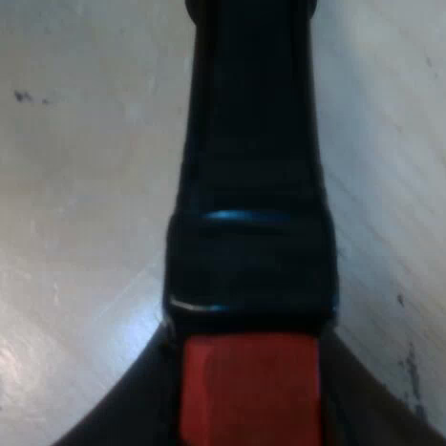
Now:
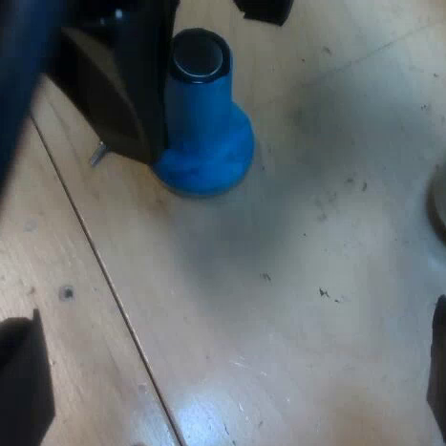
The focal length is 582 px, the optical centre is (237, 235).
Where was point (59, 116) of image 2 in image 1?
out of view
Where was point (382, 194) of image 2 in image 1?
out of view
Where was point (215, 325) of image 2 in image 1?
out of view
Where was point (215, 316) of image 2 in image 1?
out of view
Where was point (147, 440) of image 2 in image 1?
out of view
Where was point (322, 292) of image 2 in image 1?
[14, 99]
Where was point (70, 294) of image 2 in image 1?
out of view
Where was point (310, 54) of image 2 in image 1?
out of view
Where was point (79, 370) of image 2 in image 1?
out of view
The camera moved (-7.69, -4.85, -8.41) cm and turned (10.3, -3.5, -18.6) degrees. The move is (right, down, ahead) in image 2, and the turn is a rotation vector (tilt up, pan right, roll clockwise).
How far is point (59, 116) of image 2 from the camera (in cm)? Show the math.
Match in image 1: out of view, so can't triangulate
Depth ≈ 27.3 cm
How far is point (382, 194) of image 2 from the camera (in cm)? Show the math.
Match in image 1: out of view, so can't triangulate
Depth ≈ 27.1 cm
